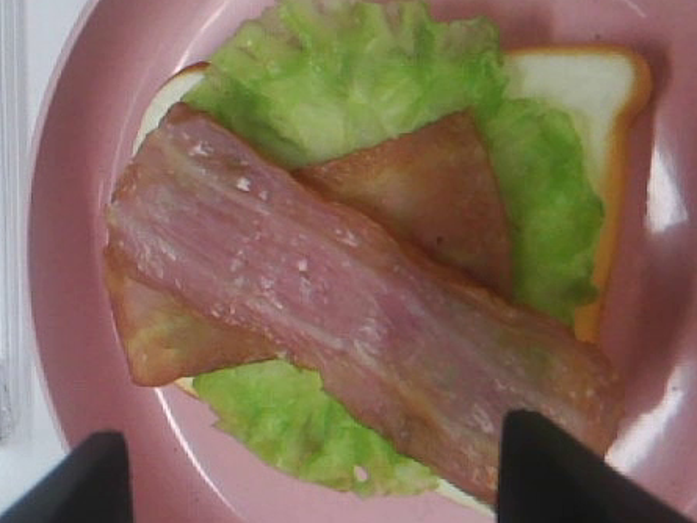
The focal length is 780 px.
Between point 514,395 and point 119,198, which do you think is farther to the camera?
point 119,198

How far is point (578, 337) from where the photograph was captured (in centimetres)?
16.5

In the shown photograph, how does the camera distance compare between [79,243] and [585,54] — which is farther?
[79,243]

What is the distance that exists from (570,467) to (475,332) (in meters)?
0.065

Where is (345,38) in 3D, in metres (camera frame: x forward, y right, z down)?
(0.183, -0.001, -0.052)

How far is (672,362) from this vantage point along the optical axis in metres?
0.178

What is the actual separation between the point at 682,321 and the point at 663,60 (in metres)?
0.056

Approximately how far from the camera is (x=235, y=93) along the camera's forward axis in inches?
7.76

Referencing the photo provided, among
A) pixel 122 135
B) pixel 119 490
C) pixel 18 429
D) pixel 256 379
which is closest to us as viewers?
pixel 119 490

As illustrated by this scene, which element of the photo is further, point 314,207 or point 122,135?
point 122,135

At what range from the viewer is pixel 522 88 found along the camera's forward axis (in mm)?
166

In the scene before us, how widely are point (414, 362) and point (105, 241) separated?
4.60 inches

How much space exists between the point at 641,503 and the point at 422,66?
0.109m

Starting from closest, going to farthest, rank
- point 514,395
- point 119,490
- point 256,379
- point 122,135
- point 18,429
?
point 119,490
point 514,395
point 256,379
point 122,135
point 18,429

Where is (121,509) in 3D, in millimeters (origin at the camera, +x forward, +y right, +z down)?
(112, -33, 36)

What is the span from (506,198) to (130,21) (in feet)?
0.388

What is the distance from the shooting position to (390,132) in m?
0.179

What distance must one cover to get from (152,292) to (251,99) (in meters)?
0.059

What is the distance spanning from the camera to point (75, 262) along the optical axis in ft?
0.783

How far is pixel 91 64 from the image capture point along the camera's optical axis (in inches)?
8.61

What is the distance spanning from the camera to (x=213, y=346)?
0.668 ft

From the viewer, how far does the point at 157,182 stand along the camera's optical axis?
201 mm

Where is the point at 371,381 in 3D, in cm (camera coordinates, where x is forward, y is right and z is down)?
(18.1, 0.5, 2.8)
